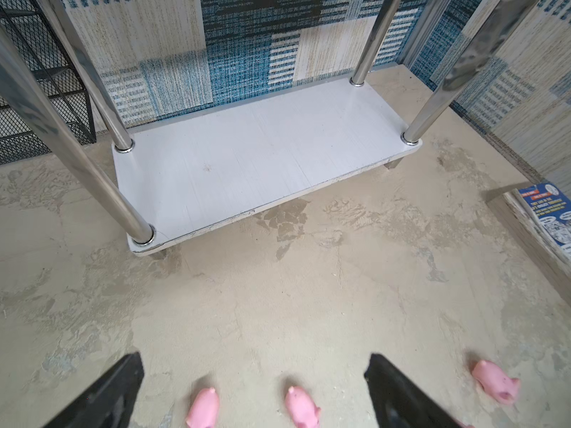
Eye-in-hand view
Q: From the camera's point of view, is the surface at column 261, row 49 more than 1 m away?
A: No
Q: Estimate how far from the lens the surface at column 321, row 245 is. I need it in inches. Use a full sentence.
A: In camera coordinates, the surface at column 321, row 245 has a depth of 15.9 in.
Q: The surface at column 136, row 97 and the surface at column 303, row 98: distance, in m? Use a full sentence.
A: The Euclidean distance from the surface at column 136, row 97 to the surface at column 303, row 98 measures 0.332 m.
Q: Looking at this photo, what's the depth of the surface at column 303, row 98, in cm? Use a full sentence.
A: In camera coordinates, the surface at column 303, row 98 has a depth of 46.3 cm.
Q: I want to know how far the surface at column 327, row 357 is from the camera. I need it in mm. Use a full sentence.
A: In this image, the depth of the surface at column 327, row 357 is roughly 333 mm.
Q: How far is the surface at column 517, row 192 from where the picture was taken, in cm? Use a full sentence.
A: Looking through the camera, the surface at column 517, row 192 is about 46.4 cm away.
